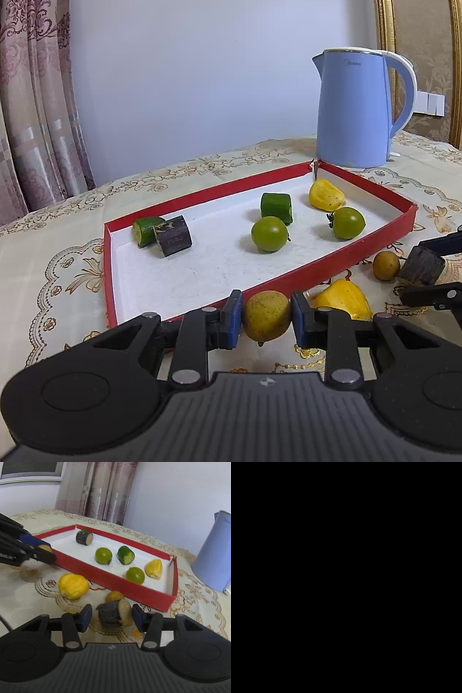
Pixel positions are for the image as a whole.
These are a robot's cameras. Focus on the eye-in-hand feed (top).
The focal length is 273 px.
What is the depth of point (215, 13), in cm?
78.6
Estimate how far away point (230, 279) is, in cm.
24.1
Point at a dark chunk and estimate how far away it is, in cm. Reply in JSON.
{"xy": [173, 236], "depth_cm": 26.0}
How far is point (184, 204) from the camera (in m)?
0.33
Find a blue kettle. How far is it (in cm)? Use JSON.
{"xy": [354, 110], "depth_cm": 43.9}
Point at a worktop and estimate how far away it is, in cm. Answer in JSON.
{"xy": [44, 280], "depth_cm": 24.4}
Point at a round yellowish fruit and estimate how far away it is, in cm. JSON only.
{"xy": [266, 316], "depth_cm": 12.8}
